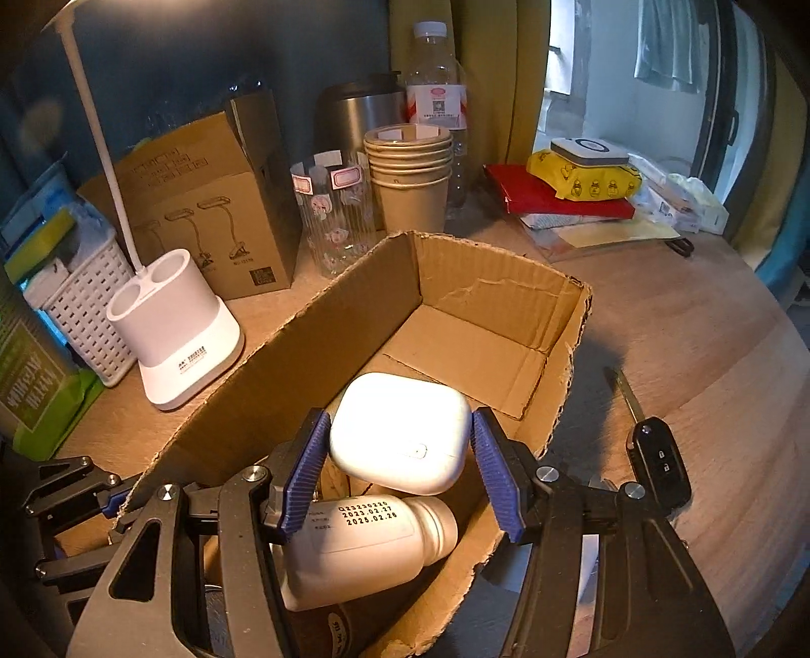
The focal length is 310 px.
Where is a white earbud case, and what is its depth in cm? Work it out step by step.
Position in the image: (400, 433)
Edge pixels: (333, 420), (466, 447)
Apparent size = sqrt((466 - 333)^2 + (447 - 420)^2) = 136 px
Real size: about 4.8 cm
Distance = focal length * real size / apparent size = 310 * 4.8 / 136 = 10.9 cm
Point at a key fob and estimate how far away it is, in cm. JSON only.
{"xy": [653, 453], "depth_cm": 13.1}
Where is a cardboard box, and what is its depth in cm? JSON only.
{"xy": [209, 188], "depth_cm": 18.9}
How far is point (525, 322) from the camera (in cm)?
19.3
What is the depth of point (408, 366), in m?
0.208
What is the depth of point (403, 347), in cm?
21.7
